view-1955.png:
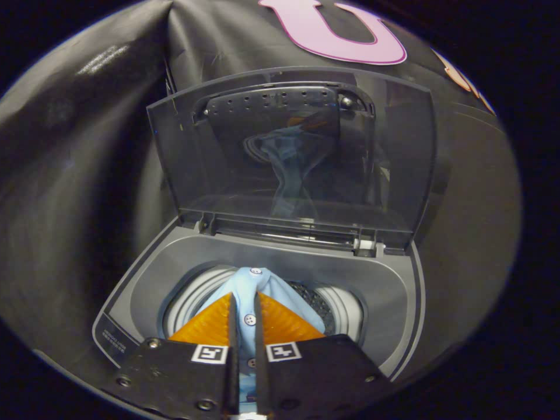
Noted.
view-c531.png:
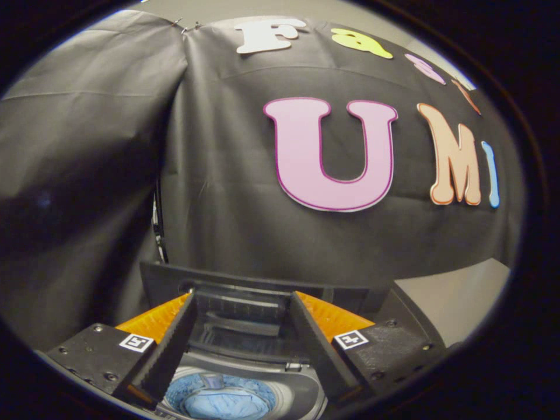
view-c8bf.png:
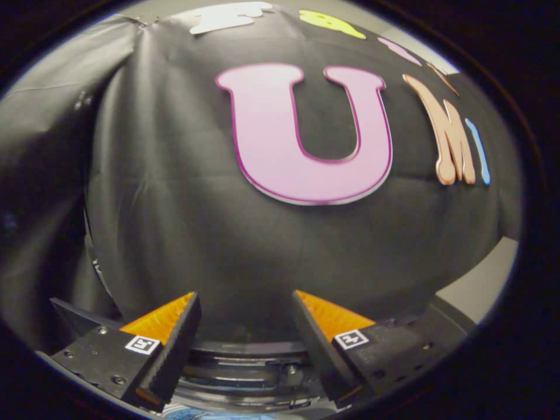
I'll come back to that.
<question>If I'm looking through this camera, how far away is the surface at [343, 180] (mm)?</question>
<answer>261mm</answer>
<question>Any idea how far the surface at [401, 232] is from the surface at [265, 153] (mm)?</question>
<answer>264mm</answer>
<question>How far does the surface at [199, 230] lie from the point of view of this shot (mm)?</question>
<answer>252mm</answer>
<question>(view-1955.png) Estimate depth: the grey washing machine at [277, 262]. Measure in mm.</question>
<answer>232mm</answer>
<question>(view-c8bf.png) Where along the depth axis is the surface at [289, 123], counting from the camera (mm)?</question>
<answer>245mm</answer>
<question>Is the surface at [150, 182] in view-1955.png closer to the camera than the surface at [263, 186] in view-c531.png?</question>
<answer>Yes</answer>
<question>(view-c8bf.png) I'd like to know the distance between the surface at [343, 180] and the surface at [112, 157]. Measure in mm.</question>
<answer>346mm</answer>
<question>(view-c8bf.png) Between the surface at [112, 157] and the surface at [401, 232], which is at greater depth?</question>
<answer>The surface at [401, 232]</answer>
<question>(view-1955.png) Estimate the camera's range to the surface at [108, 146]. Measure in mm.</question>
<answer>191mm</answer>
